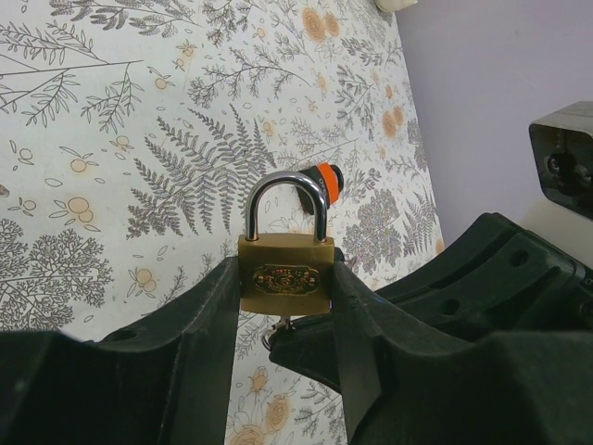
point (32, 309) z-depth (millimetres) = 193
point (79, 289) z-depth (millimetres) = 210
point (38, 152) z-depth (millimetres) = 202
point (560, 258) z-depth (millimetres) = 136
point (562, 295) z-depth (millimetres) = 136
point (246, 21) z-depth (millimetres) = 335
